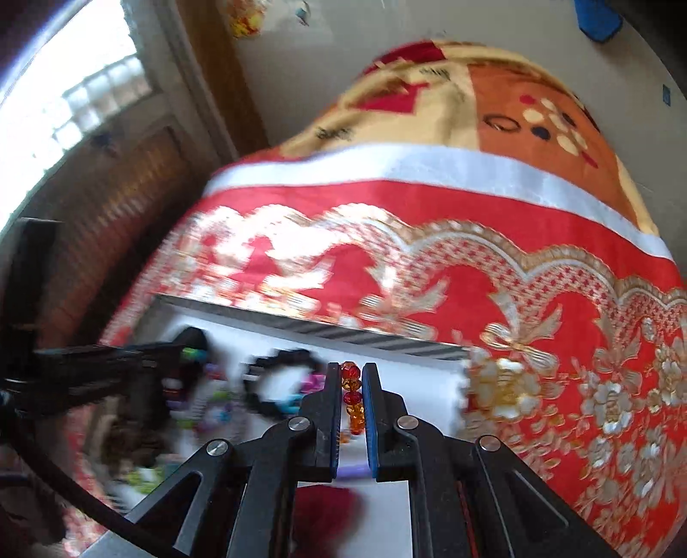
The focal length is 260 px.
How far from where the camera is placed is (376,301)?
8.71 inches

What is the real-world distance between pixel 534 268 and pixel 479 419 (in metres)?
0.133

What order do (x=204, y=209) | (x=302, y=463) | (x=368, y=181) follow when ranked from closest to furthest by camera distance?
(x=302, y=463), (x=368, y=181), (x=204, y=209)

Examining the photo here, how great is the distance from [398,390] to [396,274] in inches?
3.81

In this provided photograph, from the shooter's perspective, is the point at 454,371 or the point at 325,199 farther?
the point at 325,199

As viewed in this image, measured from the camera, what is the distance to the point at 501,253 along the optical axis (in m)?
0.194

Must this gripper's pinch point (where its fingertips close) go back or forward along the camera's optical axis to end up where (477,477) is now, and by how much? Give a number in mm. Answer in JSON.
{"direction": "back", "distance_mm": 74}

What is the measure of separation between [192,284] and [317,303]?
7.48 inches

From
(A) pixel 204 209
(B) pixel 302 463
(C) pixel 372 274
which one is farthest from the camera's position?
(A) pixel 204 209

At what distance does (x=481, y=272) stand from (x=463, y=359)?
88 mm

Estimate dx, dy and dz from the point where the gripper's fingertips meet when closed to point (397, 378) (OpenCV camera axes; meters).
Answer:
(0.035, 0.015, 0.047)

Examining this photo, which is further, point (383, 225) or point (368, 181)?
point (368, 181)

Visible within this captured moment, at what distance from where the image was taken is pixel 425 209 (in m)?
0.221

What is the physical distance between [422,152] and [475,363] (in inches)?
8.14

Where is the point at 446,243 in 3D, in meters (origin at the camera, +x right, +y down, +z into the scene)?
(0.086, -0.052, 0.210)

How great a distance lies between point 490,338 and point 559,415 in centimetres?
8.4

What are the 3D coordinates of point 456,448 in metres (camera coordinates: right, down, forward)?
(0.034, 0.044, 0.067)

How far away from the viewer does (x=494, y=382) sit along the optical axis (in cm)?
16.1

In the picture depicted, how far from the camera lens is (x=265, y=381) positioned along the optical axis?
196 millimetres

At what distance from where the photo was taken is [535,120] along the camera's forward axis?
21.2 centimetres

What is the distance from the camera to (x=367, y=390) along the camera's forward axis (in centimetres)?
10.0

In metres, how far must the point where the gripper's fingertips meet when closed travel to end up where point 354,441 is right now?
0.060

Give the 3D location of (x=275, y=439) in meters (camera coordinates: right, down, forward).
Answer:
(-0.021, 0.040, 0.070)

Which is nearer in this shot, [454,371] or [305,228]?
[454,371]

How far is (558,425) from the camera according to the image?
126 millimetres

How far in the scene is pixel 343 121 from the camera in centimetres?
28.9

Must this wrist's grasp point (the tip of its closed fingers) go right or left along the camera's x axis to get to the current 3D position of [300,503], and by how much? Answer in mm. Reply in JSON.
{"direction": "left", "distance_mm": 28}
